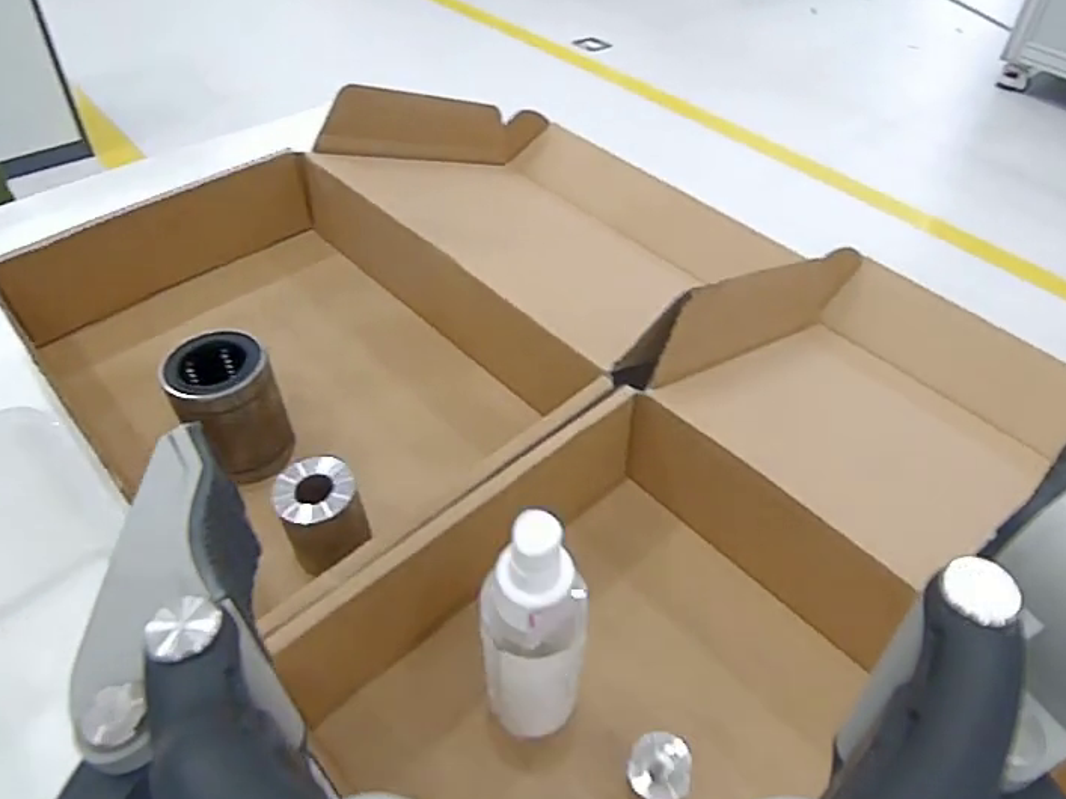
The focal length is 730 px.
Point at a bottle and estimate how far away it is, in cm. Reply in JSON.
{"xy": [531, 642], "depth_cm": 25.1}
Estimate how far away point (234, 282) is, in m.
0.508
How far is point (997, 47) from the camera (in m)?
2.768
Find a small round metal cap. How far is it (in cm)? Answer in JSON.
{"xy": [656, 769], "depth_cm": 26.3}
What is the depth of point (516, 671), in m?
0.265
